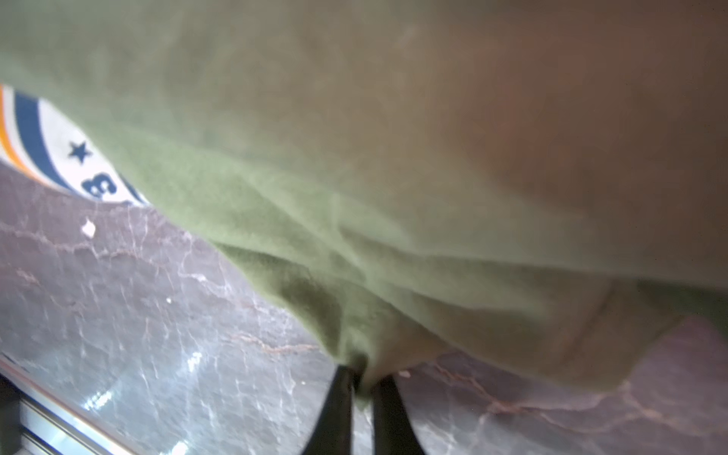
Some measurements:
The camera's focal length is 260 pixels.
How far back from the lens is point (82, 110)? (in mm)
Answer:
86 mm
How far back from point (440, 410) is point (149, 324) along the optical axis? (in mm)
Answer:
32 mm
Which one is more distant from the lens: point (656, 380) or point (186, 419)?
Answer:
Point (186, 419)
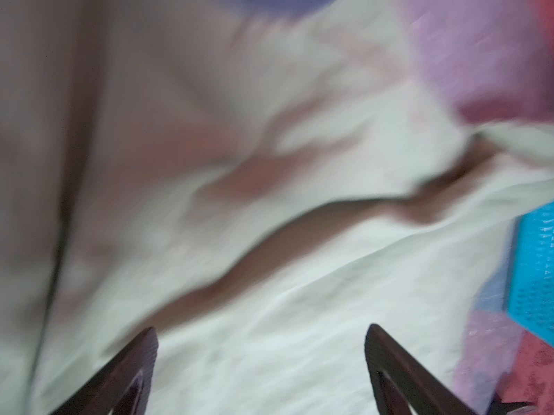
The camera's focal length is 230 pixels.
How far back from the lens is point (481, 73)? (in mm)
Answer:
300 mm
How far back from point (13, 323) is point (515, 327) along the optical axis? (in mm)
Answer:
413 mm
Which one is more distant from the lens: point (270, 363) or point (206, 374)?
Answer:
Point (270, 363)
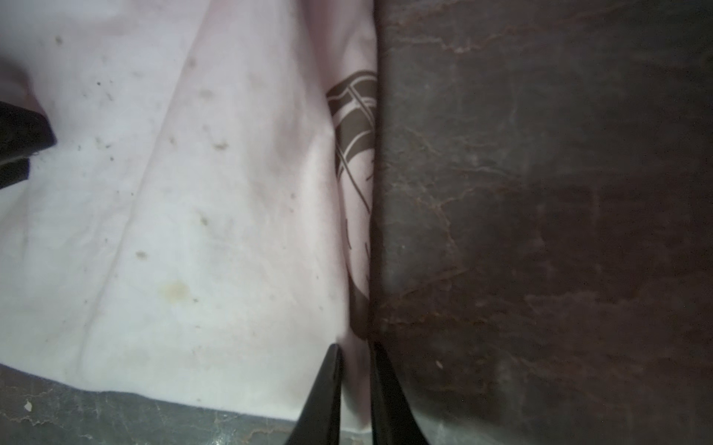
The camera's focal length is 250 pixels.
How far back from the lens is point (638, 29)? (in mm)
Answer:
75 mm
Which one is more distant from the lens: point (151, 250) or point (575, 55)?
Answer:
Point (151, 250)
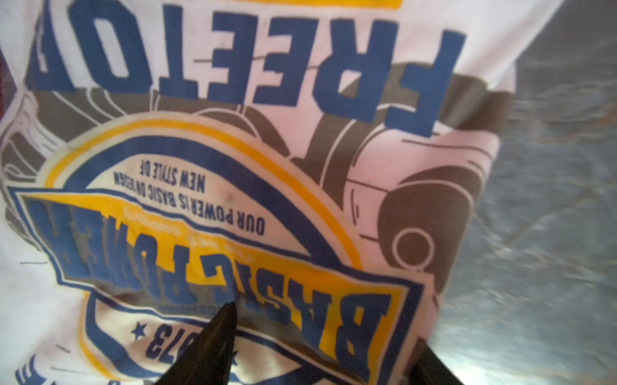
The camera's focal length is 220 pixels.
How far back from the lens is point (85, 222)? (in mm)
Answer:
109 mm
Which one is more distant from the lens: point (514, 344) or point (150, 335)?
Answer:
Point (150, 335)
